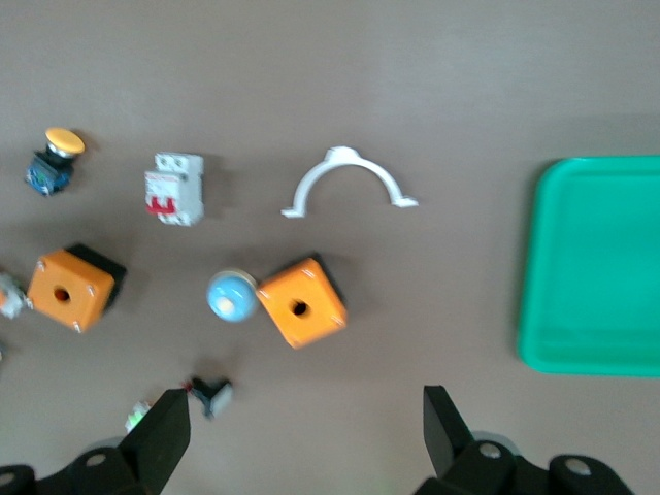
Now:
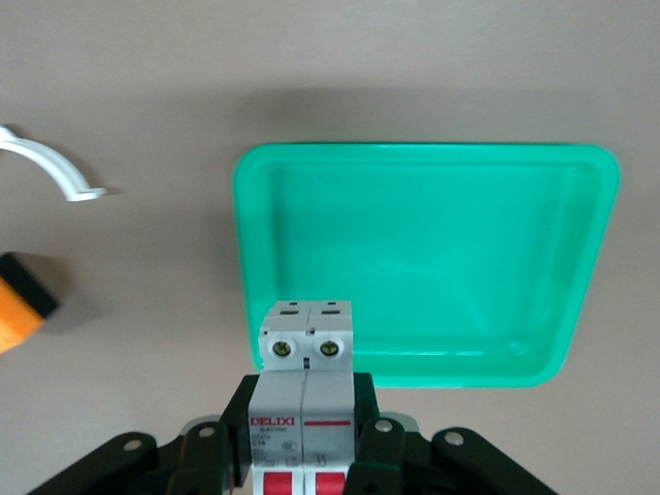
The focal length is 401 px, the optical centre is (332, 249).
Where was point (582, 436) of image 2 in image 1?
out of view
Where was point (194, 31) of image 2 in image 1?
[519, 73]
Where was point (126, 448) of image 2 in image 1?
on the gripper
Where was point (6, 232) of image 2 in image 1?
[319, 235]
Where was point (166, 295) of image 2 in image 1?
[441, 291]
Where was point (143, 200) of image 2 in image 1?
[443, 207]
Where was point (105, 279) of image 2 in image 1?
[391, 277]
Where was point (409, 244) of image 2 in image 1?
out of view
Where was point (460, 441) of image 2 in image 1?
on the gripper
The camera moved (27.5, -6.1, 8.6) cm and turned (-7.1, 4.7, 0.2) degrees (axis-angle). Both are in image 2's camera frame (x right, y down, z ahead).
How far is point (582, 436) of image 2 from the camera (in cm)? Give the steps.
In image 1: out of view, so can't triangulate
Depth ≈ 50.6 cm
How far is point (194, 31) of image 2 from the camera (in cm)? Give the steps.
In image 1: (519, 73)
Lens distortion: small
With the camera's turn undone = (519, 73) rotated by (7.1, -4.7, -0.2) degrees = (490, 17)
Disparity in x = 490 − 194 = 296 px
Pixels from centre = 490 − 332 = 158 px
Depth = (focal length × move right − pixels from centre × move ahead) ÷ disparity = (401 × 27.5 − 158 × 8.6) ÷ 296 = (11027.5 − 1358.8) ÷ 296 = 9668.7 ÷ 296 = 32.7 cm
